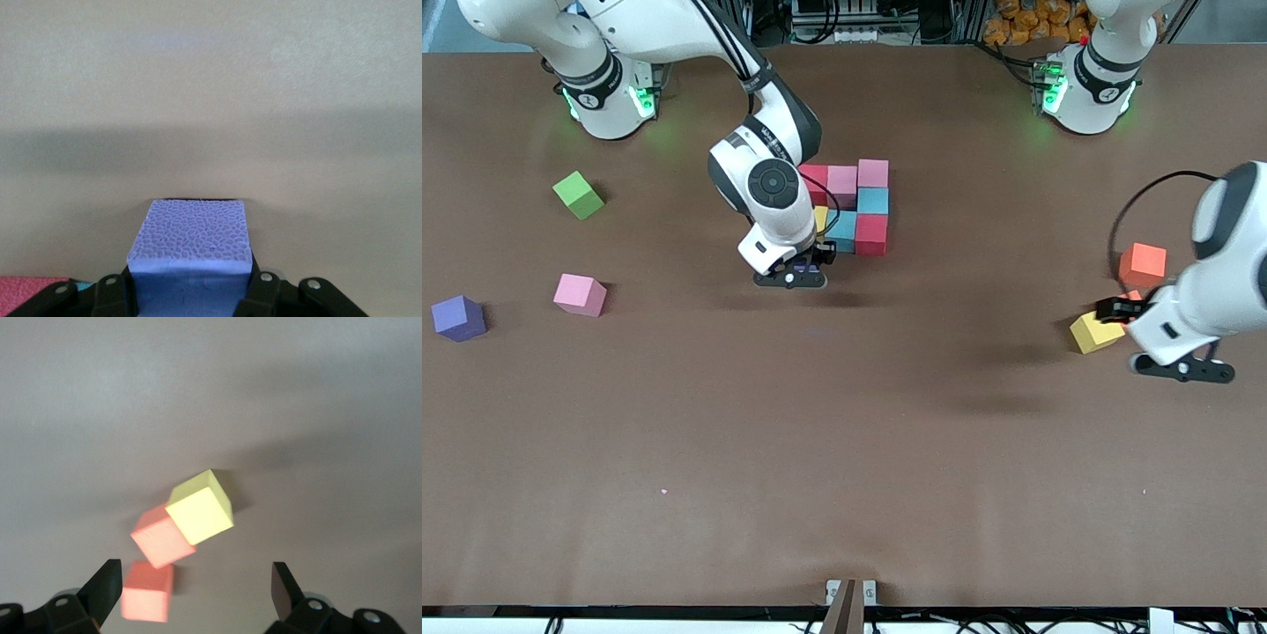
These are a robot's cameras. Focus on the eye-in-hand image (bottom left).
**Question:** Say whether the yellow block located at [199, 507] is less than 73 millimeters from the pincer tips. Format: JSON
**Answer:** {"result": false}

